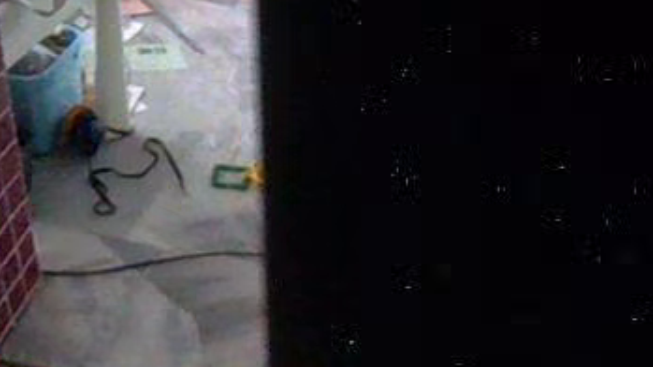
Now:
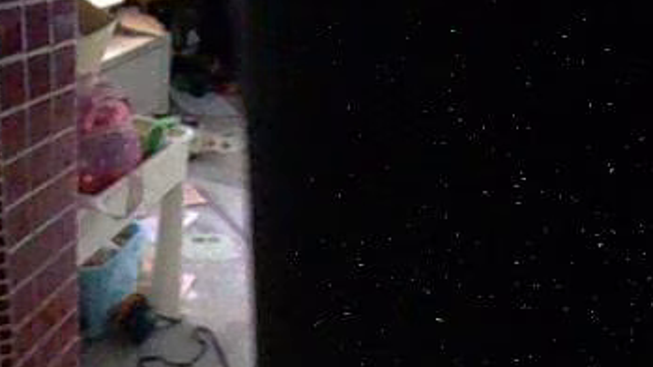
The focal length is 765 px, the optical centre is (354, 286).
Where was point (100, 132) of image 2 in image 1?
out of view
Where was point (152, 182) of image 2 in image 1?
out of view
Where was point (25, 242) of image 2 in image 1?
out of view
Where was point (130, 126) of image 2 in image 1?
out of view
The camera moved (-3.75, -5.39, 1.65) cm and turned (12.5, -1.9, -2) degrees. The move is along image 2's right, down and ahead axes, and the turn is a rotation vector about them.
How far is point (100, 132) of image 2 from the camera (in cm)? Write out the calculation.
Match in image 1: out of view, so can't triangulate
Depth by eye ≈ 111.3 cm
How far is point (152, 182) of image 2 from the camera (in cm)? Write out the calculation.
Match in image 1: out of view, so can't triangulate
Depth by eye ≈ 129.0 cm
